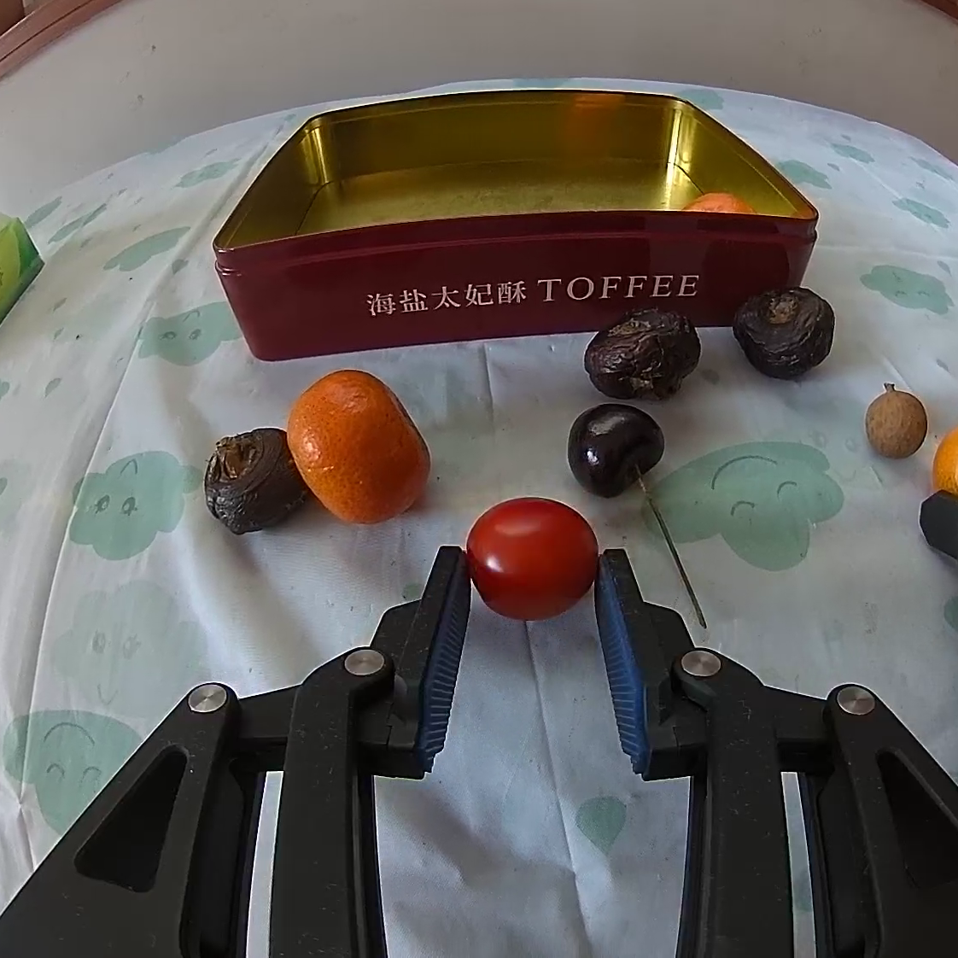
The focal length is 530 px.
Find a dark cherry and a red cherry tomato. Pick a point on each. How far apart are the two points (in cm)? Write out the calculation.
Dark cherry: at (614, 439), depth ≈ 14.2 cm
Red cherry tomato: at (534, 551), depth ≈ 11.0 cm
Gap in the image plane ≈ 3.2 cm
Depth gap = 14.2 − 11.0 = 3.2 cm
Distance = √(gap in the image plane² + depth gap²) = √(3.2² + 3.2²) = 4.5 cm
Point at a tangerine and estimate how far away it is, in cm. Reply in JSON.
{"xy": [358, 451], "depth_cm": 12.2}
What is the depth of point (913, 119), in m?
0.57
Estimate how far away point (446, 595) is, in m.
0.10
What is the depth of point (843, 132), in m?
0.43
